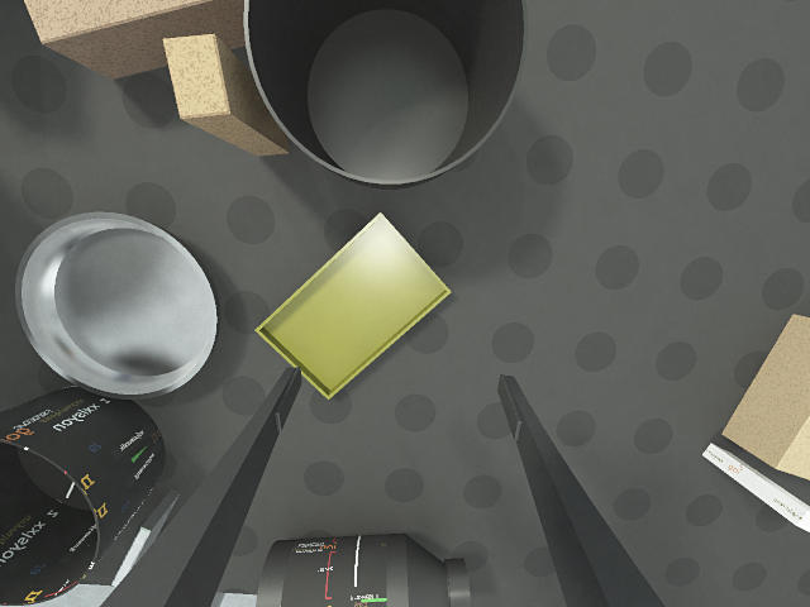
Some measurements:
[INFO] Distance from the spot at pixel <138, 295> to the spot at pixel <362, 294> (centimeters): 13.8 centimetres
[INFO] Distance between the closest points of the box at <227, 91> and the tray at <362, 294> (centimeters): 6.1 centimetres
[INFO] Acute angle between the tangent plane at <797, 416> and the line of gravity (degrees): 0°
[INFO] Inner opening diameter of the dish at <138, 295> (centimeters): 10.6 centimetres
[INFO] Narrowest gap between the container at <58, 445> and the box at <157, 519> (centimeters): 0.8 centimetres
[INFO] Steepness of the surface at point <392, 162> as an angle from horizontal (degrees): 0°
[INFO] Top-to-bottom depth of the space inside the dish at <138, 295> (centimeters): 1.5 centimetres
